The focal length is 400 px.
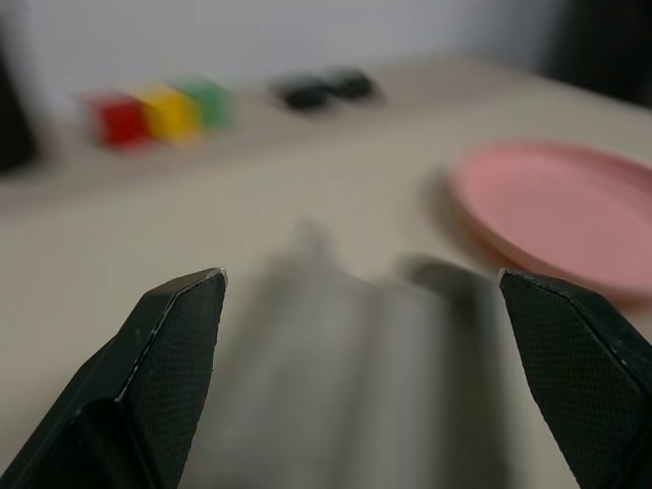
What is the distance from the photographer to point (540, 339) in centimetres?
8.5

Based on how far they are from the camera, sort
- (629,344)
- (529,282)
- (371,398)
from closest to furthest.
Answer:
(629,344) → (529,282) → (371,398)

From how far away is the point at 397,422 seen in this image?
17.1 centimetres

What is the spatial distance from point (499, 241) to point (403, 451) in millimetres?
147

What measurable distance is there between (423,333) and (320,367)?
5.7cm

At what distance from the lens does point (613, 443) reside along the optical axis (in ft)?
0.20

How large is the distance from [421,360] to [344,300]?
0.172 ft

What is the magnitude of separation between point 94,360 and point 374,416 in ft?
0.44

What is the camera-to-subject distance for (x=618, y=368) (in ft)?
0.20

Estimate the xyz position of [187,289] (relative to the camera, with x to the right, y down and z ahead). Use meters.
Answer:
(-0.028, 0.009, 0.081)

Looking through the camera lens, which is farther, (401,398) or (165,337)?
(401,398)

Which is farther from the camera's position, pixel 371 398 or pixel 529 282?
pixel 371 398

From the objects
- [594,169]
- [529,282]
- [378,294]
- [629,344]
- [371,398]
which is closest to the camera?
[629,344]

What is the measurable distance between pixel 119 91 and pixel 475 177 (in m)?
0.39

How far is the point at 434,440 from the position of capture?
0.16 m

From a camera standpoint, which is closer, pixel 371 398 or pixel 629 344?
pixel 629 344

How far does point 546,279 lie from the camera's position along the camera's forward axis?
9.0 cm

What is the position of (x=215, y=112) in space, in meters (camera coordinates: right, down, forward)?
(-0.116, -0.141, 0.421)

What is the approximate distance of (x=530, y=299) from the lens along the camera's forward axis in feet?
0.29

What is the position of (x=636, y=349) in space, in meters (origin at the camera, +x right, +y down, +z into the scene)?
(0.049, 0.016, 0.063)

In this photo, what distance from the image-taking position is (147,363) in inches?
2.45

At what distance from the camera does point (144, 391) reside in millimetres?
61
